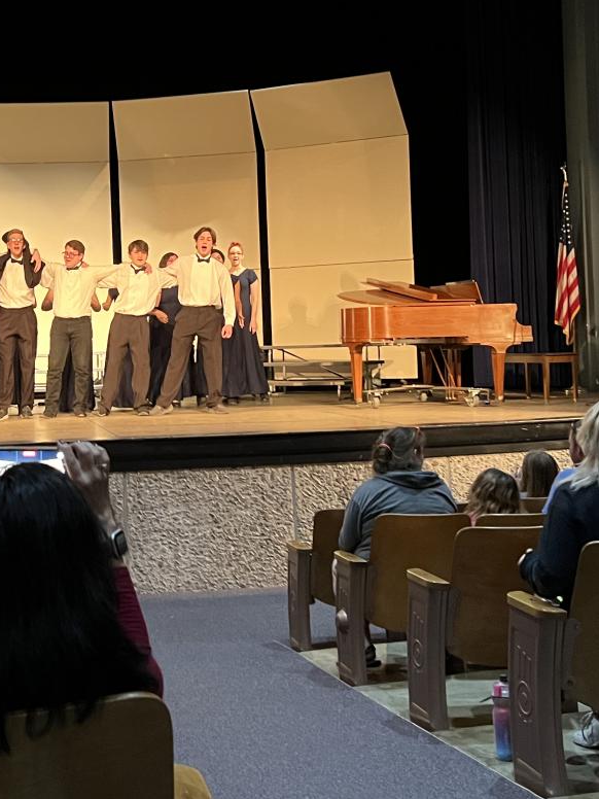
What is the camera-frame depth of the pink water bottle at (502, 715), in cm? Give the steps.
Edge pixels: (499, 679), (503, 762)
Physical size across the line of sight ≈ 23.0 cm
Size in pixels = √((503 − 499)² + (762 − 679)²) = 83 px
Focal length ≈ 1330 px
Depth = focal length × physical size ÷ size in pixels = 1330 × 23.0 ÷ 83 = 368.6 cm
